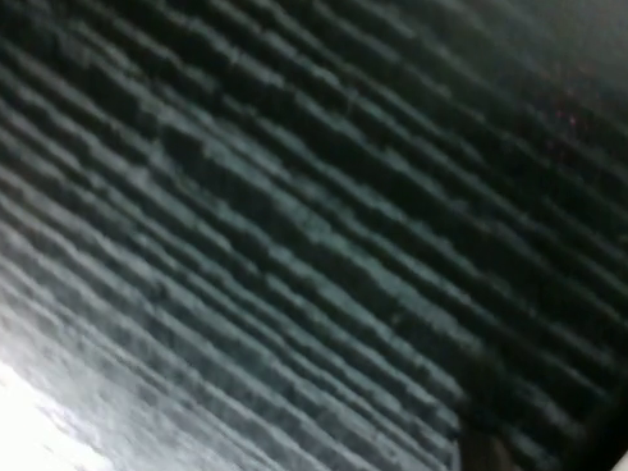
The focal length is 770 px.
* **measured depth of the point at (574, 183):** 4.7 inches
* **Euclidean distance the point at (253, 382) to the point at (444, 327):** 1.3 inches
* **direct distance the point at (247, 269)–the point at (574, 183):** 2.1 inches
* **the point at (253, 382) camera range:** 5.1 inches
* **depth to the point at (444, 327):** 4.9 inches
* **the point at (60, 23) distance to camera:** 4.9 inches
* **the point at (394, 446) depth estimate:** 5.0 inches
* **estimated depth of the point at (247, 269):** 5.0 inches
